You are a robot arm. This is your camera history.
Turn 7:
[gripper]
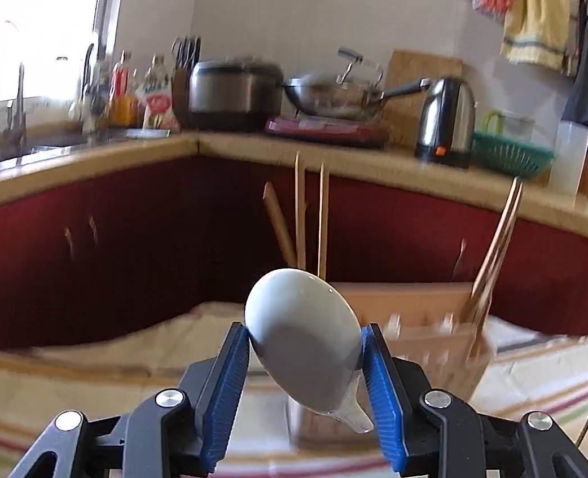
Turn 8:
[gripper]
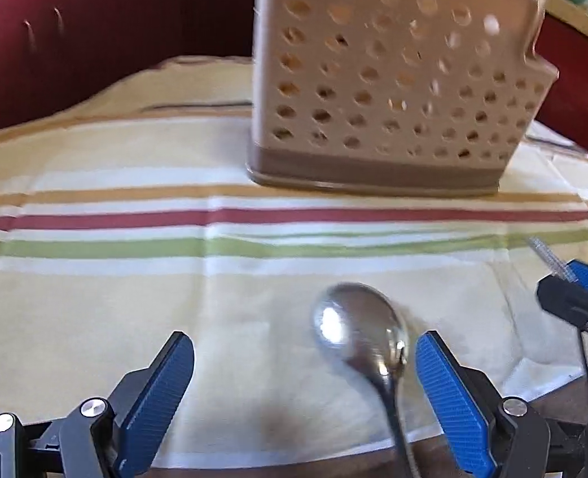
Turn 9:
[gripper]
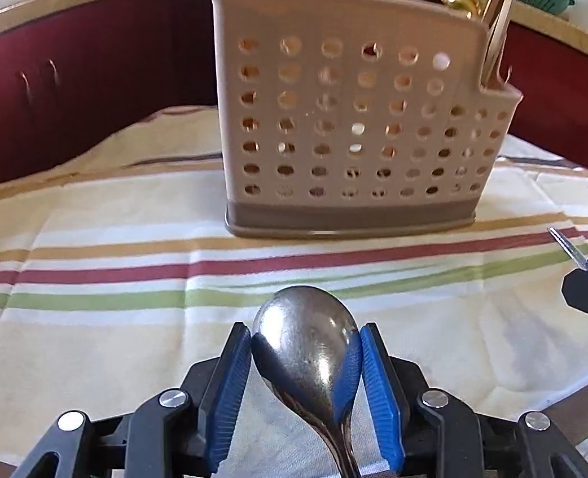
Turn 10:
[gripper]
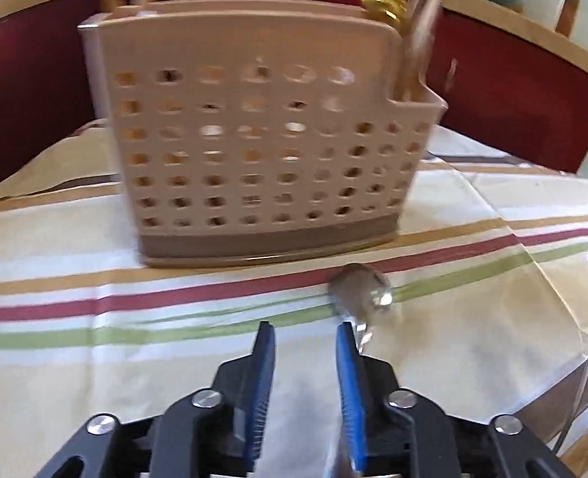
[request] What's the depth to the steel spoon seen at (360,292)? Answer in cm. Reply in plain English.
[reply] About 20.8 cm.
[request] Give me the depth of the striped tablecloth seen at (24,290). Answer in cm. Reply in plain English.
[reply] Around 17.8 cm.
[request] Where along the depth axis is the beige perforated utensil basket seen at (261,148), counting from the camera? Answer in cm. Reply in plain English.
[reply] I'd estimate 16.5 cm.
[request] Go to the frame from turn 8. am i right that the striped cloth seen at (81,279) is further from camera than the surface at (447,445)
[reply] yes
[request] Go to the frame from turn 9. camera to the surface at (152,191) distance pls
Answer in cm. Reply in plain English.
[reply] 25.3 cm from the camera.
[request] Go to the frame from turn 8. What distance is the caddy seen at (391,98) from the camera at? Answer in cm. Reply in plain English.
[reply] About 16.7 cm.
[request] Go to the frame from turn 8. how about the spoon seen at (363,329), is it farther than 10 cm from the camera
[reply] yes
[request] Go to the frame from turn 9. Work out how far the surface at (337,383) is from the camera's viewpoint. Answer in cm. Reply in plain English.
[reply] That's 10.5 cm.
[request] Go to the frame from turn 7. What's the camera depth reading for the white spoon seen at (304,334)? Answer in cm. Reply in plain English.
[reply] Its depth is about 11.0 cm.
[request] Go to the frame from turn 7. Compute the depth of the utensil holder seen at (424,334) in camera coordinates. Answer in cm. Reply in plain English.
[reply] Around 23.2 cm.
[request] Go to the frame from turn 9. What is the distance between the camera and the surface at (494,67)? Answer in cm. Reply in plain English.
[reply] Looks like 19.4 cm.
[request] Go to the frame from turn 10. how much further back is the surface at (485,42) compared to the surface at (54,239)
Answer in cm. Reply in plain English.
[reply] 25.0 cm more distance.
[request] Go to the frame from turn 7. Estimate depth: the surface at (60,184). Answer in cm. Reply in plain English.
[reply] Approximately 52.4 cm.
